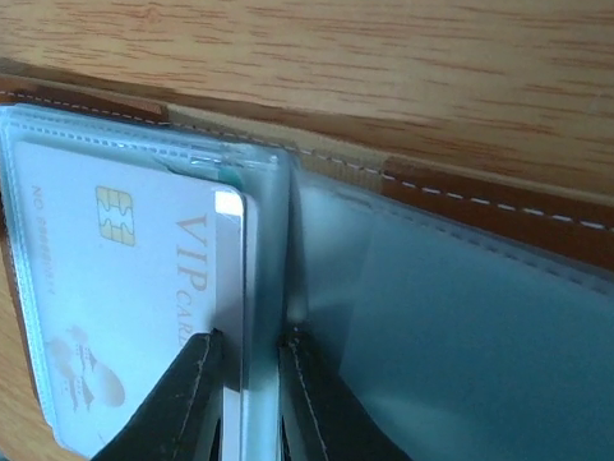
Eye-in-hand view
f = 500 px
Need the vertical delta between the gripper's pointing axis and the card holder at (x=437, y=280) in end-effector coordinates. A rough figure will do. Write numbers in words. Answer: three centimetres up
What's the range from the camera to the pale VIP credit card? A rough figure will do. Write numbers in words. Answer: ten centimetres
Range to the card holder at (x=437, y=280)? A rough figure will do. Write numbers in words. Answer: seven centimetres
